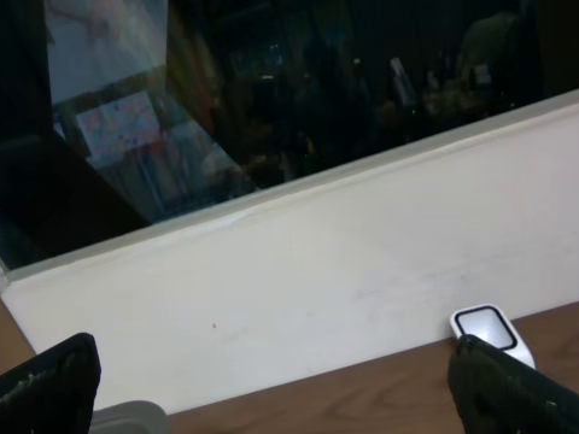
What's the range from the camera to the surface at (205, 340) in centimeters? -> 73.4 centimetres
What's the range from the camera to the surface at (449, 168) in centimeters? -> 65.9 centimetres
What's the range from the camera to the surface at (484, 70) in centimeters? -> 65.1 centimetres
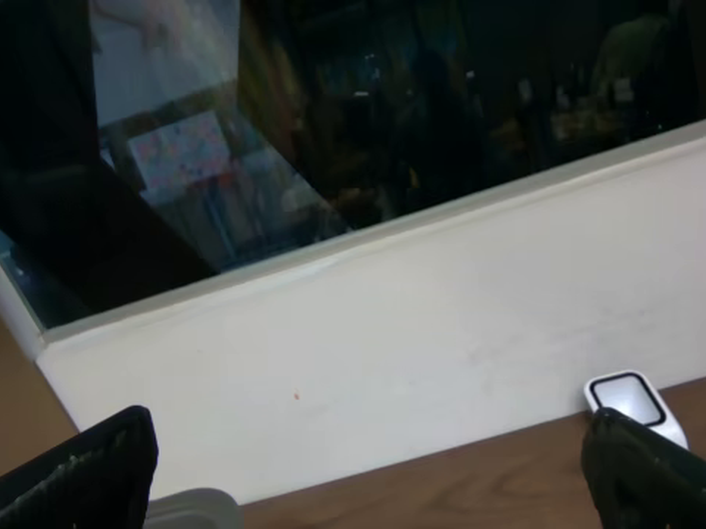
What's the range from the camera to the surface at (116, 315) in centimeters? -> 71.8 centimetres
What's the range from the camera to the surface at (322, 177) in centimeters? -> 66.5 centimetres
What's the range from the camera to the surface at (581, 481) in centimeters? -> 62.4 centimetres
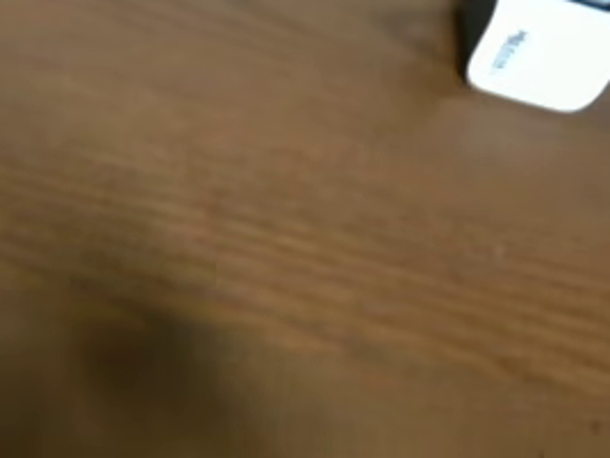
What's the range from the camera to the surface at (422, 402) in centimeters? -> 34.4 centimetres
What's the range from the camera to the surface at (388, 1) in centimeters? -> 50.9 centimetres
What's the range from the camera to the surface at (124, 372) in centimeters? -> 30.4 centimetres
